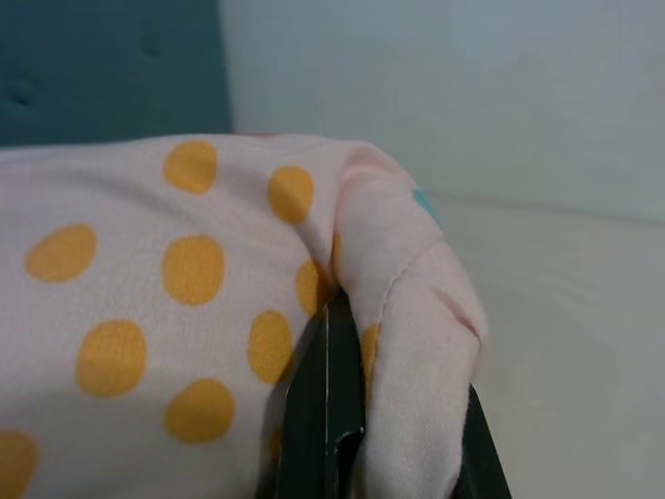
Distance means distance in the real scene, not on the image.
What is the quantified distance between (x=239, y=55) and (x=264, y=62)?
0.052m

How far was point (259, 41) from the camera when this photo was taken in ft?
2.663

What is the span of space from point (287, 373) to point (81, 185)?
0.056 meters

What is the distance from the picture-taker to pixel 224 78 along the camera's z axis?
2.798 feet

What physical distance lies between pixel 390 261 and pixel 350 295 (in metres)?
0.012

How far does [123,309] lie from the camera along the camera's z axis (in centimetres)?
7.2

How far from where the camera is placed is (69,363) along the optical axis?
0.216ft

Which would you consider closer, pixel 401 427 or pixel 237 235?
pixel 401 427

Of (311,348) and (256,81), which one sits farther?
(256,81)

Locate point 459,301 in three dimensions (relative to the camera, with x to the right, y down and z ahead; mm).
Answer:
(23, 11, 74)

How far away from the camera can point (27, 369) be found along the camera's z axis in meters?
0.064

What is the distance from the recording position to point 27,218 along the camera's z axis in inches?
2.97

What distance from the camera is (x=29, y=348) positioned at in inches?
2.54

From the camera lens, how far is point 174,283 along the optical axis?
7.9cm

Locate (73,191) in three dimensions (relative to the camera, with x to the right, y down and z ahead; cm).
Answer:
(-5.2, -1.0, 8.2)

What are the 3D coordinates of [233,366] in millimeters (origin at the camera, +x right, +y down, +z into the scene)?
(-19, 23, 77)

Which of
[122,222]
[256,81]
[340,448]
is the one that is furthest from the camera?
[256,81]

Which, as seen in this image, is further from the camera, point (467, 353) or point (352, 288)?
point (352, 288)

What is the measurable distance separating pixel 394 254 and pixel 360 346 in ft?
0.067

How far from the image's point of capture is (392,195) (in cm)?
10.6

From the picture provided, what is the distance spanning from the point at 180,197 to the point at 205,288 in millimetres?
22

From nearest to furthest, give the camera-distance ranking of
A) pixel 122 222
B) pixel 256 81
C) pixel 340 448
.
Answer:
pixel 340 448, pixel 122 222, pixel 256 81
